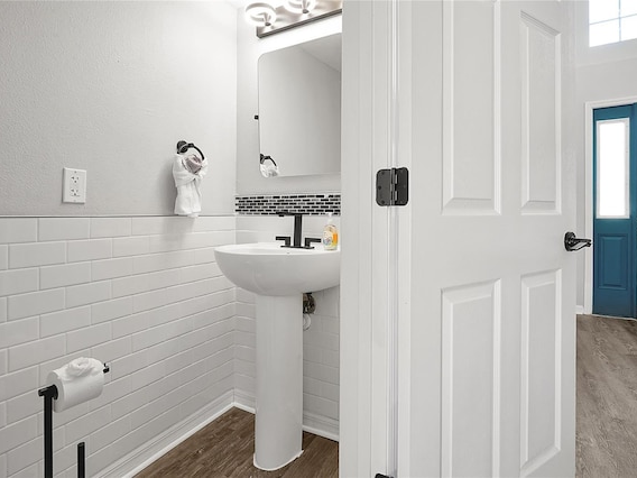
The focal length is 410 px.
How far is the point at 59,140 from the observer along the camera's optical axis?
1.36 meters

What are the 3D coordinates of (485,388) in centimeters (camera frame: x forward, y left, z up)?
(108, -45, -40)

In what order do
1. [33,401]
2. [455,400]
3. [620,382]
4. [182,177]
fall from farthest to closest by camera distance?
[620,382] > [182,177] > [33,401] > [455,400]

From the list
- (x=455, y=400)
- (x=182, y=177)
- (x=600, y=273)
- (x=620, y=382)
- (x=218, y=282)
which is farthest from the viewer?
(x=600, y=273)

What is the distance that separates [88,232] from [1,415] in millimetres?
611

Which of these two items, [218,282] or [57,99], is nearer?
[57,99]

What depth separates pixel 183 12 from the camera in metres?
1.82

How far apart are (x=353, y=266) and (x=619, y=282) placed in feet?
13.5

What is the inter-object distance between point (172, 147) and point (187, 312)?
0.75 m

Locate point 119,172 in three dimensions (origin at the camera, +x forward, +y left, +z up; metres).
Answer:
(1.57, 0.77, 0.26)

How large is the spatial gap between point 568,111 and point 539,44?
252 millimetres

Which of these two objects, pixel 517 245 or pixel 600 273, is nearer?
pixel 517 245

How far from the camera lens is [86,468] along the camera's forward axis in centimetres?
146

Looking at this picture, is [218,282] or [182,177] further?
[218,282]

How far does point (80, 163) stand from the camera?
4.67 feet

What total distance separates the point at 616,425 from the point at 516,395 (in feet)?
4.03

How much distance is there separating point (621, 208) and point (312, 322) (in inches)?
143

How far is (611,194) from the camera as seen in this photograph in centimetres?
395

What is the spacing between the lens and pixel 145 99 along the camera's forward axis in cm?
166

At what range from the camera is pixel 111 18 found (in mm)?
1521

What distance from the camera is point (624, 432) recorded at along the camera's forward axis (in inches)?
73.5

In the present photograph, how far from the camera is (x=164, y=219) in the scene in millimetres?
1759

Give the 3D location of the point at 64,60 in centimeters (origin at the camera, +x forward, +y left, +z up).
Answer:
(137, 86, 60)
